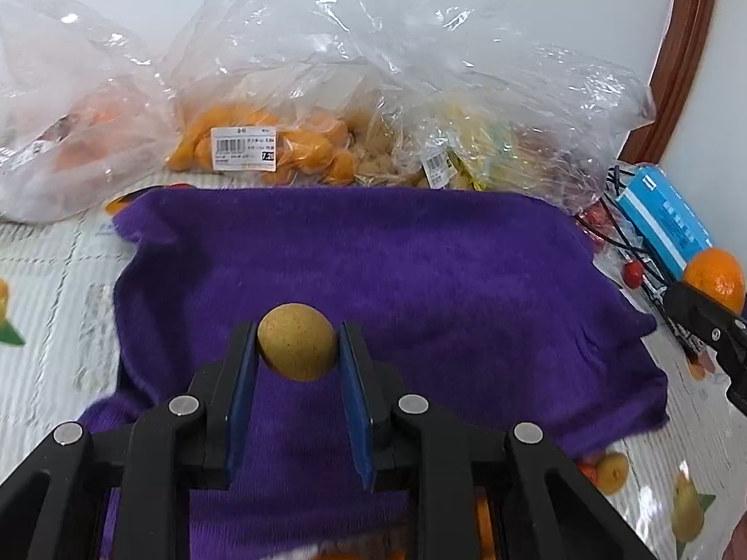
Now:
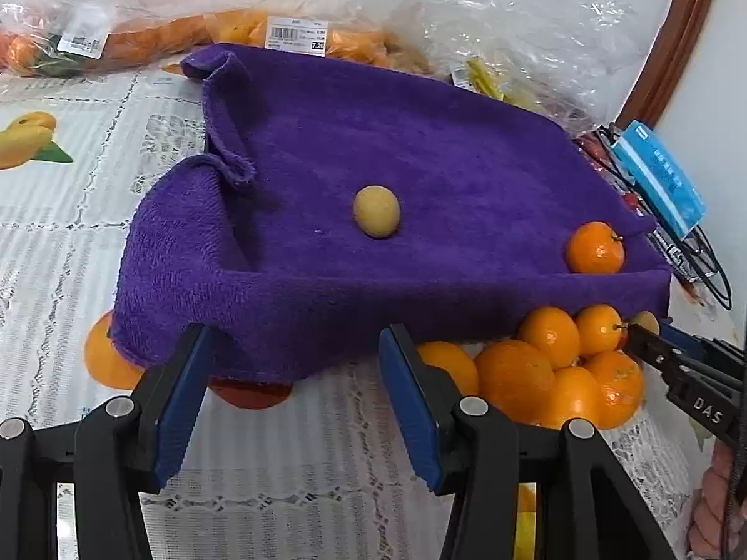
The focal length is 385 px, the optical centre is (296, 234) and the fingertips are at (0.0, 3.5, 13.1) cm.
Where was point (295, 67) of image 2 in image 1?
[233, 205]
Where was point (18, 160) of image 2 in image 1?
out of view
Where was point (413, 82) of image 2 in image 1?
[371, 195]
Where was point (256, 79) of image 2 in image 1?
[189, 229]
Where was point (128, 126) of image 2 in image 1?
[70, 300]
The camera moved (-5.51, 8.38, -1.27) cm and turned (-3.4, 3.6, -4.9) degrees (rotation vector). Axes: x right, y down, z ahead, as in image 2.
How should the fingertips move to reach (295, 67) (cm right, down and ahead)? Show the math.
Match in image 1: (233, 205)
Lens distortion: too large to triangulate
Estimated depth ≈ 26.1 cm
Right of the camera ≈ -0.1 cm
Down from the camera ≈ -12.1 cm
From the fingertips = (right, down, depth) - fingertips = (-0.1, -12.1, 26.1) - (0.0, 3.5, 13.1) = (-0.1, -15.6, 13.0) cm
Between the fingers? no
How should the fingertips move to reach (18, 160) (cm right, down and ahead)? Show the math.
Match in image 1: out of view, so can't triangulate
Estimated depth ≈ 18.3 cm
Right of the camera ≈ -16.6 cm
Down from the camera ≈ -4.5 cm
From the fingertips = (right, down, depth) - fingertips = (-16.6, -4.5, 18.3) - (0.0, 3.5, 13.1) = (-16.6, -8.0, 5.2) cm
Between the fingers? no
